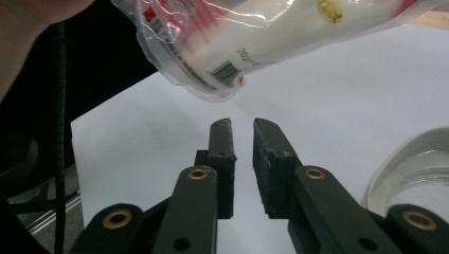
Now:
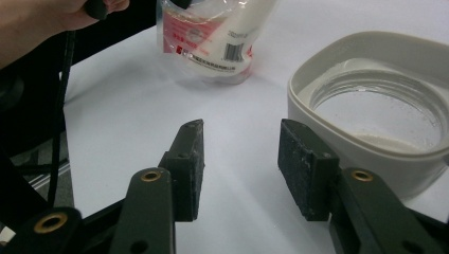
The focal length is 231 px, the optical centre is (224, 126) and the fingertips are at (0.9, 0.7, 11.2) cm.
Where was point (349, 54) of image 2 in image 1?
[428, 146]
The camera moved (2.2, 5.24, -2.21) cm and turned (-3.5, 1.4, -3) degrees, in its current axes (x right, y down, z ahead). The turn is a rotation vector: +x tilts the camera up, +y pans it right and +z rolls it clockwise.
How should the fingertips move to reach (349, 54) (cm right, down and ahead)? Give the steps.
Match in image 1: (428, 146)
Lens distortion: small
With the camera's turn undone = (428, 146) rotated by (3.5, -1.4, 3) degrees = (416, 142)
Parallax in y = 142 − 54 = 88 px
Pixels from centre = 142 − 126 = 16 px
Depth = (focal length × move down − pixels from centre × move ahead) / parallax = (231 × 5.24 − 16 × (-2.21)) / 88 = (1210.44 − (-35.36)) / 88 = 1245.8 / 88 = 14.2 cm
Right of the camera = (x − centre x) × depth / focal length = (349 − 224) × 14.2 / 231 = 7.7 cm
Down from the camera = (y − centre y) × depth / focal length = (54 − 126) × 14.2 / 231 = -4.4 cm
From the fingertips = (right, down, depth) − fingertips = (7.7, -4.4, 14.2) − (0.9, 0.7, 11.2) = (6.8, -5.1, 3.0) cm
Between the fingers? no
